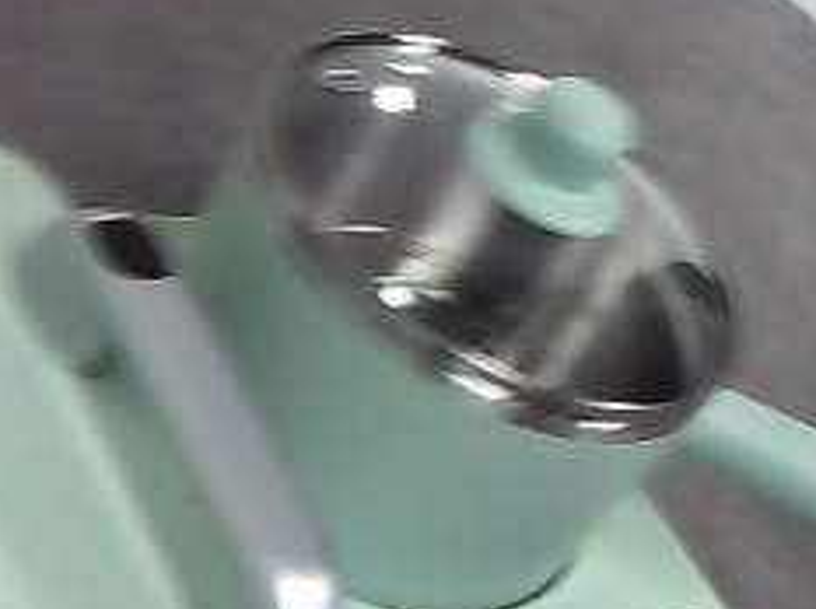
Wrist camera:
(1) Estimate the distance from the camera to the lid. (Unit: millimetres) Tell me briefly.
Solution: About 445 millimeters.
(2) I'd like the real length of the lid, please. (Unit: millimetres) Tell me briefly.
Solution: 153 millimeters.
